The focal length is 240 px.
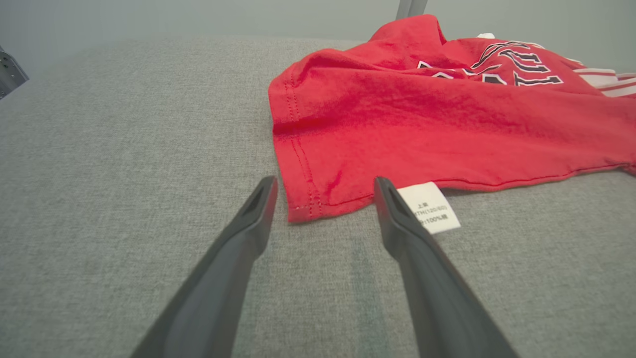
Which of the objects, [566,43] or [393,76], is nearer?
[393,76]

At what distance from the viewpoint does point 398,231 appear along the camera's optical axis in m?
0.08

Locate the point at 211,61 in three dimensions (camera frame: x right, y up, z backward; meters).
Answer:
(-0.112, 0.118, -0.256)

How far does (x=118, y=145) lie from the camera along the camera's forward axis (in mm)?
165

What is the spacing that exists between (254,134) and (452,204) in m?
0.14

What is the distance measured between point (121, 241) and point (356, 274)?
0.12m

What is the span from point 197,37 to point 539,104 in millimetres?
387

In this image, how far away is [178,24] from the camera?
0.56 m

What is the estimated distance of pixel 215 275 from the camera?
6.4 cm

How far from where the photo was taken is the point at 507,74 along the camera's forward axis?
0.23m

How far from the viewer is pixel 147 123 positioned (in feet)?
0.59

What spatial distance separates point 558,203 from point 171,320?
0.22 meters

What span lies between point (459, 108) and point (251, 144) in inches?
6.38

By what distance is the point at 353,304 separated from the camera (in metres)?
0.11

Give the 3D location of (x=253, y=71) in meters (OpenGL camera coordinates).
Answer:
(-0.064, 0.101, -0.243)

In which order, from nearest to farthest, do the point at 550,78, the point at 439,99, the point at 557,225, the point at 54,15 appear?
the point at 557,225 < the point at 439,99 < the point at 550,78 < the point at 54,15

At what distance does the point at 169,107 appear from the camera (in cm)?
19.6

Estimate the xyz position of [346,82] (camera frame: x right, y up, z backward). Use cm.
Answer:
(2.1, 6.5, -17.5)

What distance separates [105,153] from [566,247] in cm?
29.8

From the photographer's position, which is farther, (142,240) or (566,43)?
(566,43)

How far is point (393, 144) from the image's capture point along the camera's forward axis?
172 millimetres

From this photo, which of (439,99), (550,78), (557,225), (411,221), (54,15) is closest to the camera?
(411,221)

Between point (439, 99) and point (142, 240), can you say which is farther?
point (439, 99)
